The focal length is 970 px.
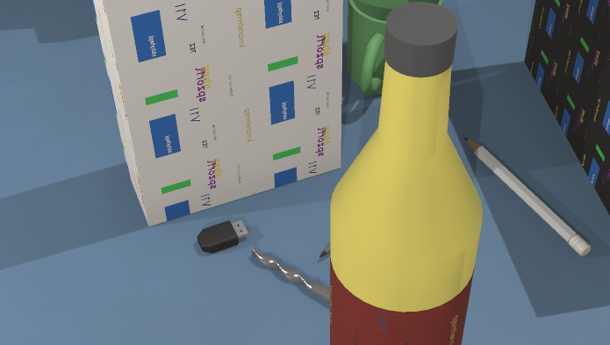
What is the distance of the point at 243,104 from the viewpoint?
680mm

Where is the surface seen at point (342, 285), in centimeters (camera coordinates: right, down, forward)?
(1.9, 5.8, 50.1)

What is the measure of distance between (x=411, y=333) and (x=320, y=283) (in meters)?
0.193

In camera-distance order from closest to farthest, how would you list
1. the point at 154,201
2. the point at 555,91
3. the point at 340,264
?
1. the point at 340,264
2. the point at 154,201
3. the point at 555,91

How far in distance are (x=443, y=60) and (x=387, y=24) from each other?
0.028 meters

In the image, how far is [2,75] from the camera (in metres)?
0.855

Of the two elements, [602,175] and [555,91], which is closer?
[602,175]

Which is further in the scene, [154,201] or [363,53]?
[363,53]

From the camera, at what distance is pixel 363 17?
78.2 cm

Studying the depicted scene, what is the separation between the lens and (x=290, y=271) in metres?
0.688

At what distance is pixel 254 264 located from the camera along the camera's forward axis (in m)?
0.701

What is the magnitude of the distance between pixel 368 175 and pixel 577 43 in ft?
1.138

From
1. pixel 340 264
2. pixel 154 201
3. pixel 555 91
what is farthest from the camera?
pixel 555 91

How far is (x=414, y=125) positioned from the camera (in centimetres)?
42.7

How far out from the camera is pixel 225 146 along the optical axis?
0.701 meters

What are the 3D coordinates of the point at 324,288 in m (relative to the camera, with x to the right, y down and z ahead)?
(0.013, 0.080, 0.675)

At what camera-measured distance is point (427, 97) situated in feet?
1.364

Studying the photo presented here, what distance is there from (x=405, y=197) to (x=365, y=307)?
0.076 m

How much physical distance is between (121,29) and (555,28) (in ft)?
1.183

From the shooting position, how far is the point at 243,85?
0.668m

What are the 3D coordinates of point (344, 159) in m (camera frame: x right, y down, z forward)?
(0.032, -0.011, 0.774)

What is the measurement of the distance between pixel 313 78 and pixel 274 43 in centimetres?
5.0
